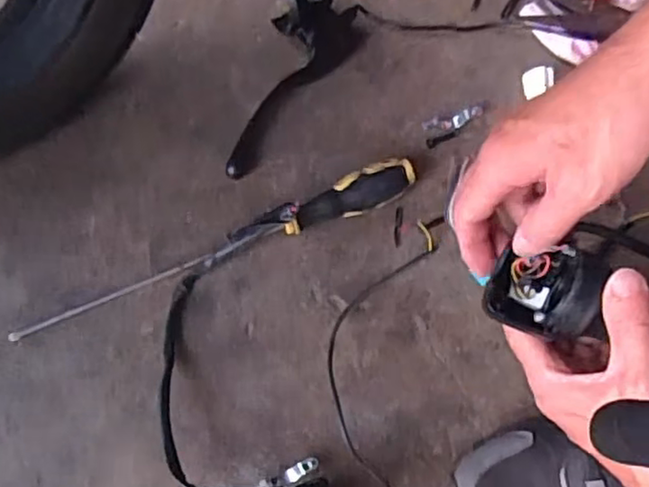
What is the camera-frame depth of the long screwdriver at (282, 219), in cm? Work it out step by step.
Opposite edges: (10, 341), (415, 169)
Physical span across the view ≈ 34.3 cm
Span in the image = √((415 − 10)² + (341 − 169)²) = 440 px
Focal length ≈ 620 px
Depth = focal length × physical span / span in the image = 620 × 34.3 / 440 = 48.3 cm
